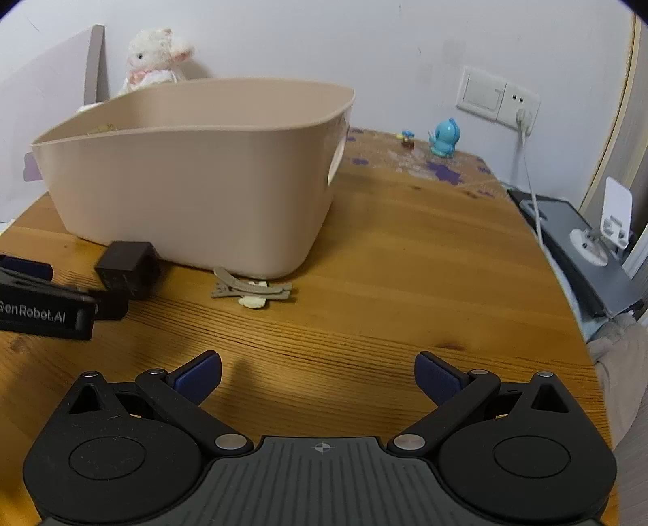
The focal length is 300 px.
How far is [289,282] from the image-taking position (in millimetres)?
226

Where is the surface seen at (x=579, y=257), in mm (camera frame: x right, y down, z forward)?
(436, -45, 378)

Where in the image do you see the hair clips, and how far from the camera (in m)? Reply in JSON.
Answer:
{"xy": [250, 289], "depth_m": 0.205}

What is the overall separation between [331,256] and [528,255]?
23.2cm

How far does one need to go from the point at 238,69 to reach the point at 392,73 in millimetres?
294

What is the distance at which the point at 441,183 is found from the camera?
1.265 ft

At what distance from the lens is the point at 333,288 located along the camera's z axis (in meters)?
0.23

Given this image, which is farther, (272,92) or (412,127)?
(412,127)

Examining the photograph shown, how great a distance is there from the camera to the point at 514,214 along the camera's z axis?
35.7 cm

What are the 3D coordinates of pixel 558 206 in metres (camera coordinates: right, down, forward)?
(0.498, -0.164, 0.485)

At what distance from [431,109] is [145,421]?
2.003 ft

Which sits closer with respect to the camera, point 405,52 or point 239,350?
point 239,350

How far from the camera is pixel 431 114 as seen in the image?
0.49 meters

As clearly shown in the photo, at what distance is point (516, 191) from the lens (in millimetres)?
512

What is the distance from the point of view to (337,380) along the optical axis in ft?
0.57

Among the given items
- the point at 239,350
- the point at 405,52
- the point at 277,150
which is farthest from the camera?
the point at 405,52

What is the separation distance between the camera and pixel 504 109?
438mm

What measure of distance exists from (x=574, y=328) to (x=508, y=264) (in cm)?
10.0
